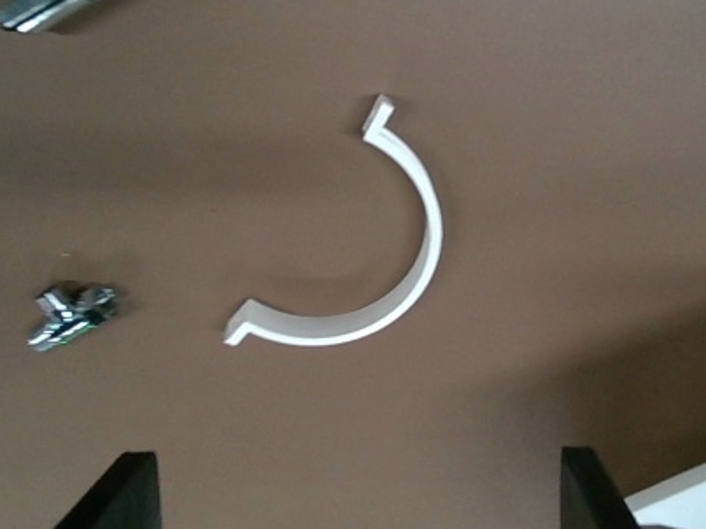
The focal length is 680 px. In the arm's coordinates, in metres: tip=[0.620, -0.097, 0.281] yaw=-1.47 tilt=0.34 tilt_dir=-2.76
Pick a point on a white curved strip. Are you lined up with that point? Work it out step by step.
White curved strip: at (414, 277)
Where the gripper would land: (342, 125)
Gap right in the picture ≈ 0.042 m
Gap up in the picture ≈ -0.105 m
Picture right, in the arm's axes = (cos(yaw), sin(yaw)) = (cos(-1.47), sin(-1.47)) = (0.101, -0.995)
Picture up, in the arm's axes = (-sin(yaw), cos(yaw)) = (0.995, 0.101)
Move = gap right · picture right + gap up · picture up = 0.042 · (0.101, -0.995) + (-0.105) · (0.995, 0.101) = (-0.100, -0.052) m
Target = tip + move = (0.620, -0.097) + (-0.100, -0.052) = (0.520, -0.149) m
Distance to move = √((-0.100)² + (-0.052)²) = 0.113 m
Lined up (within 0.02 m)? 0.113 ≥ 0.02, so no
